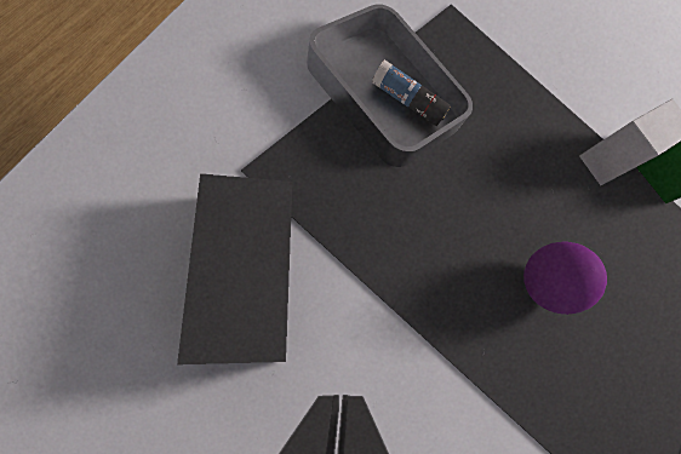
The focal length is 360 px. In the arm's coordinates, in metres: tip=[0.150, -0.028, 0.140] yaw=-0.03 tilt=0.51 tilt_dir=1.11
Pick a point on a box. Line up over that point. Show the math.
Box: at (637, 142)
Where the gripper would land: (307, 381)
Gap right in the picture ≈ 0.272 m
Gap up in the picture ≈ 0.198 m
Picture right, in the arm's axes = (cos(yaw), sin(yaw)) = (cos(-0.03), sin(-0.03)) = (1.000, -0.030)
Picture up, in the arm's axes = (-sin(yaw), cos(yaw)) = (0.030, 1.000)
Move = gap right * picture right + gap up * picture up = 0.272 * (1.000, -0.030) + 0.198 * (0.030, 1.000) = (0.278, 0.190) m
Goal = tip + move = (0.150, -0.028) + (0.278, 0.190) = (0.428, 0.162) m
Distance to move = sqrt(0.278^2 + 0.190^2) = 0.337 m
Lined up before the move (within 0.02 m)? 0.337 >= 0.02, so no
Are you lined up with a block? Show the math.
Block: at (238, 273)
Where the gripper would land: (307, 381)
Gap right in the picture ≈ -0.049 m
Gap up in the picture ≈ 0.065 m
Picture right, in the arm's axes = (cos(yaw), sin(yaw)) = (cos(-0.03), sin(-0.03)) = (1.000, -0.030)
Picture up, in the arm's axes = (-sin(yaw), cos(yaw)) = (0.030, 1.000)
Move = gap right * picture right + gap up * picture up = -0.049 * (1.000, -0.030) + 0.065 * (0.030, 1.000) = (-0.047, 0.066) m
Goal = tip + move = (0.150, -0.028) + (-0.047, 0.066) = (0.103, 0.038) m
Distance to move = sqrt((-0.047)^2 + 0.066^2) = 0.081 m
Lined up (within 0.02 m)? 0.081 >= 0.02, so no
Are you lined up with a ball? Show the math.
Ball: at (565, 277)
Where the gripper would land: (307, 381)
Gap right in the picture ≈ 0.175 m
Gap up in the picture ≈ 0.071 m
Picture right, in the arm's axes = (cos(yaw), sin(yaw)) = (cos(-0.03), sin(-0.03)) = (1.000, -0.030)
Picture up, in the arm's axes = (-sin(yaw), cos(yaw)) = (0.030, 1.000)
Move = gap right * picture right + gap up * picture up = 0.175 * (1.000, -0.030) + 0.071 * (0.030, 1.000) = (0.177, 0.066) m
Goal = tip + move = (0.150, -0.028) + (0.177, 0.066) = (0.327, 0.038) m
Distance to move = sqrt(0.177^2 + 0.066^2) = 0.189 m
Lined up (within 0.02 m)? 0.189 >= 0.02, so no
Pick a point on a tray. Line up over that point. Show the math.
Tray: at (358, 65)
Where the gripper would land: (307, 381)
Gap right in the picture ≈ 0.031 m
Gap up in the picture ≈ 0.270 m
Picture right, in the arm's axes = (cos(yaw), sin(yaw)) = (cos(-0.03), sin(-0.03)) = (1.000, -0.030)
Picture up, in the arm's axes = (-sin(yaw), cos(yaw)) = (0.030, 1.000)
Move = gap right * picture right + gap up * picture up = 0.031 * (1.000, -0.030) + 0.270 * (0.030, 1.000) = (0.039, 0.269) m
Goal = tip + move = (0.150, -0.028) + (0.039, 0.269) = (0.189, 0.241) m
Distance to move = sqrt(0.039^2 + 0.269^2) = 0.272 m
Lined up before the move (within 0.02 m)? 0.272 >= 0.02, so no
